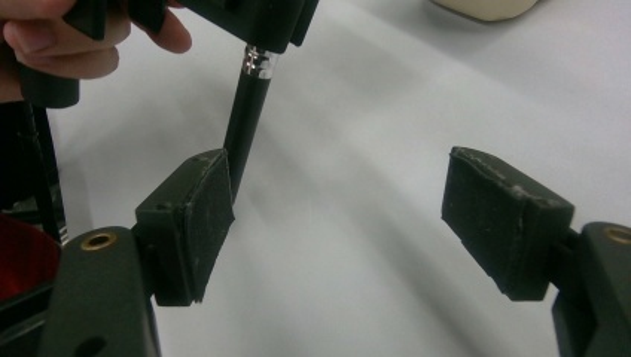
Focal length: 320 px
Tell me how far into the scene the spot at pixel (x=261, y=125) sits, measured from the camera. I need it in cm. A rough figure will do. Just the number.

22

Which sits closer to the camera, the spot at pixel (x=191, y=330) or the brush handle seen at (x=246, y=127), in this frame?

brush handle seen at (x=246, y=127)

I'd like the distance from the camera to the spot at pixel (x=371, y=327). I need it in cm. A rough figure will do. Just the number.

13

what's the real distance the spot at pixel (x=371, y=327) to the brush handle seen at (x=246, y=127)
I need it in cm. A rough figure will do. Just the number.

10

